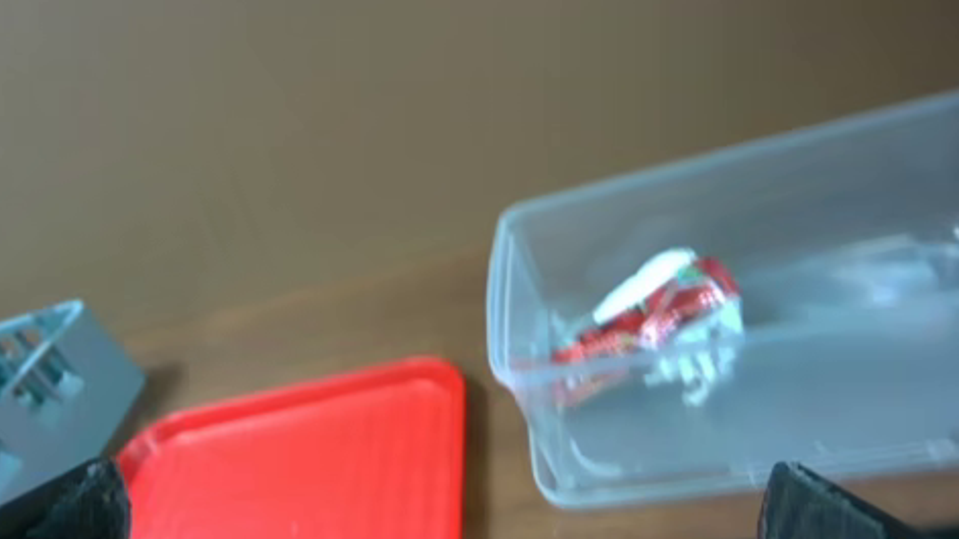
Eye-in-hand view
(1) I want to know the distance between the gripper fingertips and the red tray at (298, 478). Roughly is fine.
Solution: 40 centimeters.
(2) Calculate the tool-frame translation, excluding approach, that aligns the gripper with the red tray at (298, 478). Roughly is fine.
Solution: 10 centimeters left, 27 centimeters down.
